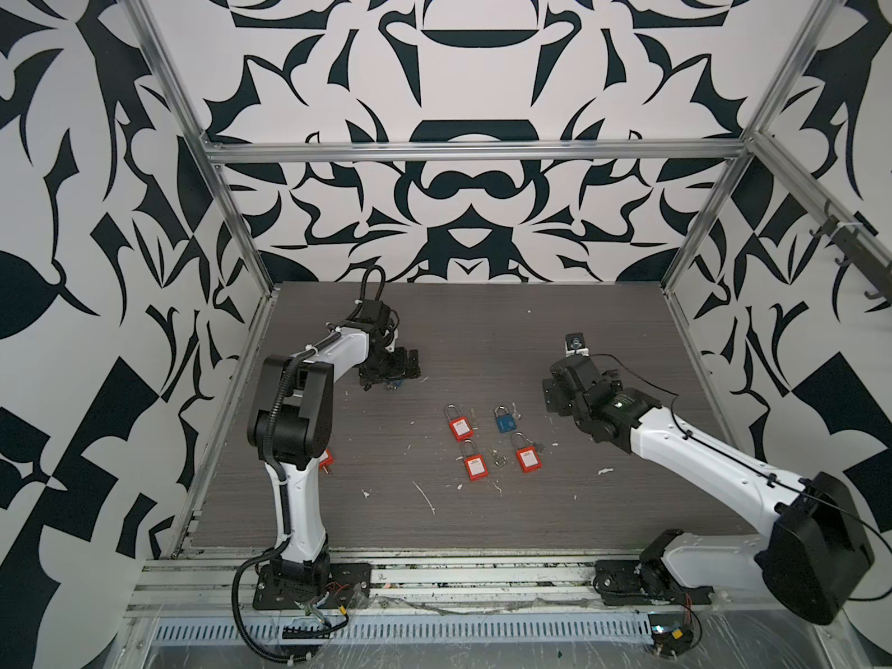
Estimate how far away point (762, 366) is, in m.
0.92
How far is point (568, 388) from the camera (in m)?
0.66
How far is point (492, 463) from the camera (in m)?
0.90
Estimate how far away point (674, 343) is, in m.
1.14
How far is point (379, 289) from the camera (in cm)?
95.3
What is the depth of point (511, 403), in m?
0.99
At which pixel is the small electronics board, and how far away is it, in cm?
(667, 630), 72.2 cm
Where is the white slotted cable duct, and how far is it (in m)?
(573, 626), 0.718 m
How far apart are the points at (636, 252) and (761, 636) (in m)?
0.89
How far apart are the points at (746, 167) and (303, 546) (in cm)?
118.7
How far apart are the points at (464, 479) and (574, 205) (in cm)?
73.7
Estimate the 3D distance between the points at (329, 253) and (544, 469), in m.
0.81
